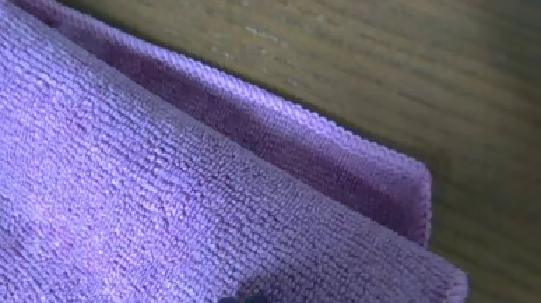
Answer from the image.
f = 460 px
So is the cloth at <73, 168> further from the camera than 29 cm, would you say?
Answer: Nope.
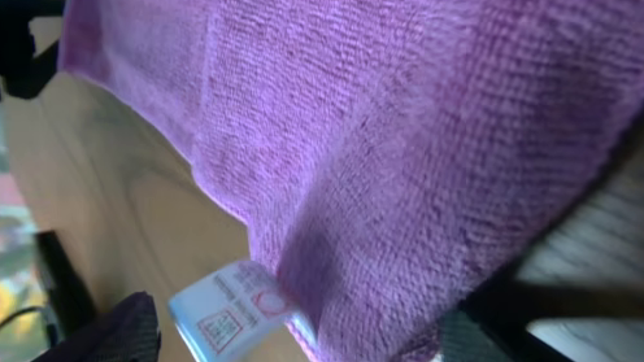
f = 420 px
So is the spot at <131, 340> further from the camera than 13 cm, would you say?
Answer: Nope.
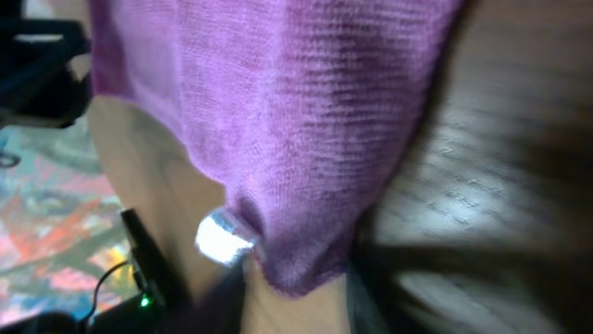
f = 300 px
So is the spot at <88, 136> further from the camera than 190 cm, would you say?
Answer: Nope.
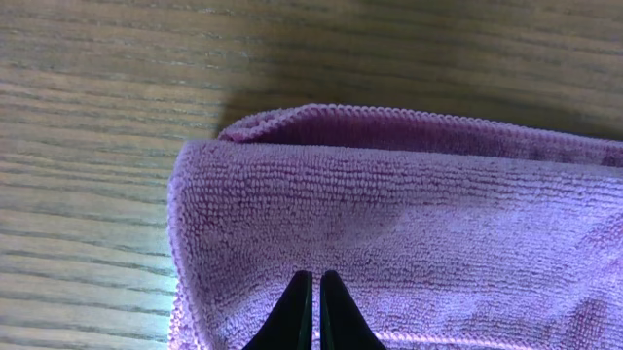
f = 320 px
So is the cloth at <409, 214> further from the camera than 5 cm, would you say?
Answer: Yep.
